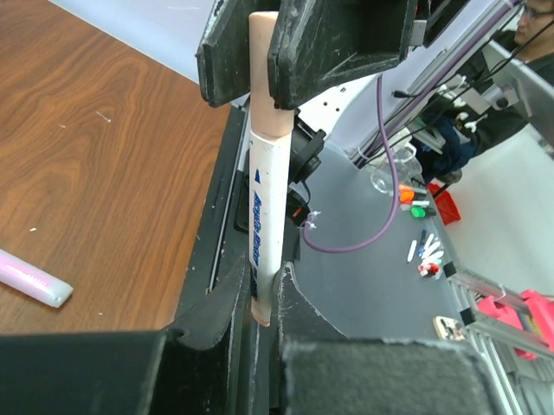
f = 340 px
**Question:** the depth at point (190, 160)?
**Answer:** About 20.8 in from the camera.

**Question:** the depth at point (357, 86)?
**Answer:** Its depth is about 17.5 in.

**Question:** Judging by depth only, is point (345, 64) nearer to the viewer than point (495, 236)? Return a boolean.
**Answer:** True

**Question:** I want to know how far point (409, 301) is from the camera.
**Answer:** Point (409, 301) sits about 23.9 in away.

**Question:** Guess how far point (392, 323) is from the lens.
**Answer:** Estimated at 21.5 in.

